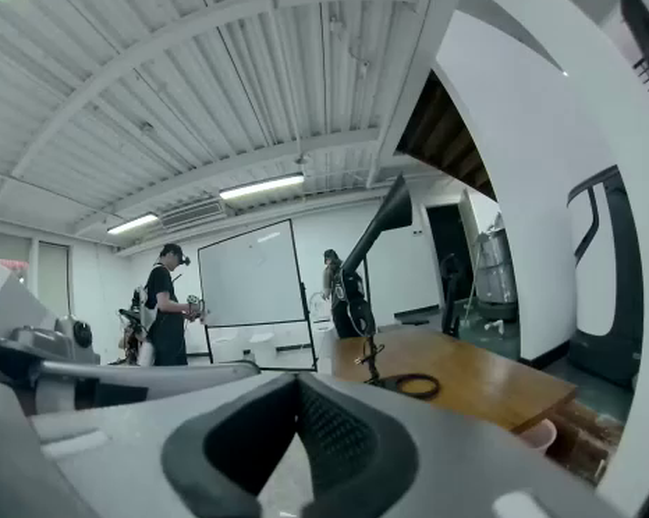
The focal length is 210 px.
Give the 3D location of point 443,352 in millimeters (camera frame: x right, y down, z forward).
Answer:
(509, 386, 793)

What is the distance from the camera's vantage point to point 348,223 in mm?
4075

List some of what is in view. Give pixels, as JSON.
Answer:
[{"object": "lamp", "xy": [371, 330]}]

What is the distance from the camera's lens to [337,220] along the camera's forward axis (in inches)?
160.64

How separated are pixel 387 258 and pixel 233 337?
319.8 cm

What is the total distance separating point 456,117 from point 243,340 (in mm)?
4400

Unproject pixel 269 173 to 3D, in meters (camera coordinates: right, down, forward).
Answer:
(-0.843, -1.362, 3.120)

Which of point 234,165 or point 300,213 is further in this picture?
point 300,213

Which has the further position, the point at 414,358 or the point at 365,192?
the point at 365,192

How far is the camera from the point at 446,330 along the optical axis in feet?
4.122

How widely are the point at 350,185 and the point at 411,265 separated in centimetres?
191.8

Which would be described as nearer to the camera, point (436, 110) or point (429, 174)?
point (436, 110)

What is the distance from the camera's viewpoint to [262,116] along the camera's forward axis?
1.976 meters

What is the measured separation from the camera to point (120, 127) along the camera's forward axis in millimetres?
1368

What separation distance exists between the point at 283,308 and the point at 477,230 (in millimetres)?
4126

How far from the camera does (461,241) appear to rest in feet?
13.597

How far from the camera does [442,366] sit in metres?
0.667

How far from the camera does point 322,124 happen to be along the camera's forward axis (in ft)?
7.616
